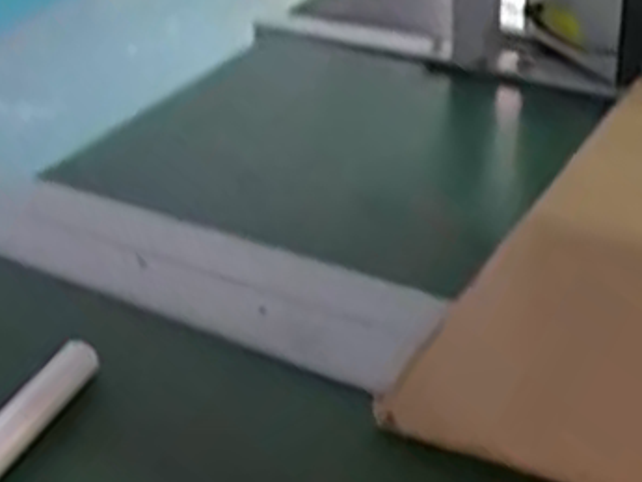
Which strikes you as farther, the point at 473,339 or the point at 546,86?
the point at 546,86

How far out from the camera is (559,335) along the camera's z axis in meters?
0.610

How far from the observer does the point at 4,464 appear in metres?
0.566

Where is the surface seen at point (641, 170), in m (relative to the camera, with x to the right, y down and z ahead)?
(0.225, -0.050, 0.819)

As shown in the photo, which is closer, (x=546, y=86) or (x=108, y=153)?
(x=108, y=153)

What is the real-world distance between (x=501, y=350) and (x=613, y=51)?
0.358m

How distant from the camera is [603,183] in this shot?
78.7 cm

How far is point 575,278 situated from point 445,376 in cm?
10.6

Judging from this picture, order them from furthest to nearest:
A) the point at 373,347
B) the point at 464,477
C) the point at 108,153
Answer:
the point at 108,153, the point at 373,347, the point at 464,477

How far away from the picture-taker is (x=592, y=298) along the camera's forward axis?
0.630 metres

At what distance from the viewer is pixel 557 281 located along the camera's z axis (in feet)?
2.113

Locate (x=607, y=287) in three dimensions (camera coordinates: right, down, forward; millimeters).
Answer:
(157, 26, 638)

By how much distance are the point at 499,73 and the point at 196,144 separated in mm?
259

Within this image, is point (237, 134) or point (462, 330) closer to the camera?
point (462, 330)

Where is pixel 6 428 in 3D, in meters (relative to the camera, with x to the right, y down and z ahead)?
(-0.155, 0.092, 0.574)

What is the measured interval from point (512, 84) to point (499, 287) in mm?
384

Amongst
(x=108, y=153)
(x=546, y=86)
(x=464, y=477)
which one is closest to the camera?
(x=464, y=477)

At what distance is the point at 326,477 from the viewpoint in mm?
528

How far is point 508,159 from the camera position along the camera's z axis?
3.289 ft

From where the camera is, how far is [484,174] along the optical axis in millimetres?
1004

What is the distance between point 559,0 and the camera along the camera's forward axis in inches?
36.33

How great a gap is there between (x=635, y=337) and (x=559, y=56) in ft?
1.422

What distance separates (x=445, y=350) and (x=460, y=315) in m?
0.032
